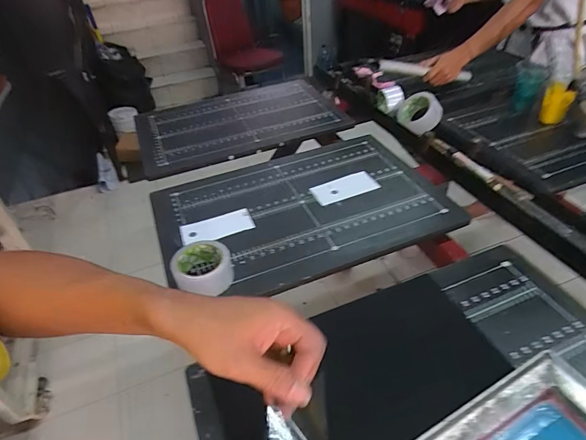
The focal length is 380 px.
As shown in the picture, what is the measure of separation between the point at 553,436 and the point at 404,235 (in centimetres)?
38.7

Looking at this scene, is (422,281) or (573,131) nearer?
(422,281)

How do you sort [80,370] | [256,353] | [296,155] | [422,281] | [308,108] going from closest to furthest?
[256,353]
[422,281]
[296,155]
[308,108]
[80,370]

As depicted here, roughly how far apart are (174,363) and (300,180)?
1039 mm

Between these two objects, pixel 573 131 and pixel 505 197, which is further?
pixel 573 131

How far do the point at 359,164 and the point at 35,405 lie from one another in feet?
4.70

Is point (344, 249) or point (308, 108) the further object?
point (308, 108)

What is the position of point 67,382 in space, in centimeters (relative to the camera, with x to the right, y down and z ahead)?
(-92.0, 66.5, 156.9)

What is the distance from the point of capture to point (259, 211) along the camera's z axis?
2.756 ft

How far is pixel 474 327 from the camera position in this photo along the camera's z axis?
58.1cm

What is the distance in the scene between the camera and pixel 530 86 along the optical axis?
3.643 feet

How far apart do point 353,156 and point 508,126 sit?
509mm

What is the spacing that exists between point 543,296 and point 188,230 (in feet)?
2.17

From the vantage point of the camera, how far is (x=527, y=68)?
1.09 m

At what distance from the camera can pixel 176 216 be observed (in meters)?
0.84

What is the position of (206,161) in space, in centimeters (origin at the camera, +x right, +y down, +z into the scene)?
(-23.6, -16.1, 105.0)

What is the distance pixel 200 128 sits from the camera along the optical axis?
122.7 cm

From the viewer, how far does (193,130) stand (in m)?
1.21

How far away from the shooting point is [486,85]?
130.4cm

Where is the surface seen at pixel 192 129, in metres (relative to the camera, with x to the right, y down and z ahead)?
(-0.316, -0.285, 1.206)

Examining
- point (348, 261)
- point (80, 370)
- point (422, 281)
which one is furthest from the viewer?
point (80, 370)

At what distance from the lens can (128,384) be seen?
1.52 m

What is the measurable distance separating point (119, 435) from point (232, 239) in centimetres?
105.4
